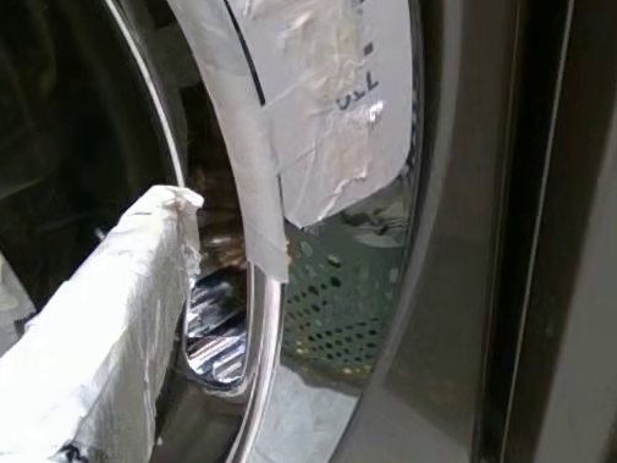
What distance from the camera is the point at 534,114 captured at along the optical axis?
0.982 feet

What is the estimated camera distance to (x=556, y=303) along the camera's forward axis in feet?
1.231

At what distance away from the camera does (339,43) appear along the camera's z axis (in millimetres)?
194

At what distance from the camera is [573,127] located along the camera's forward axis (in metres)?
0.299

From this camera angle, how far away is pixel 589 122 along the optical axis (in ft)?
0.968

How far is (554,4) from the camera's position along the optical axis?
0.265m

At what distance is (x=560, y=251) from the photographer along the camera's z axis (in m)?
0.348

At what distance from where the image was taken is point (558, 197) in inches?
12.82

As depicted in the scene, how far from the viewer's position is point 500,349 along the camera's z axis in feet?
1.352
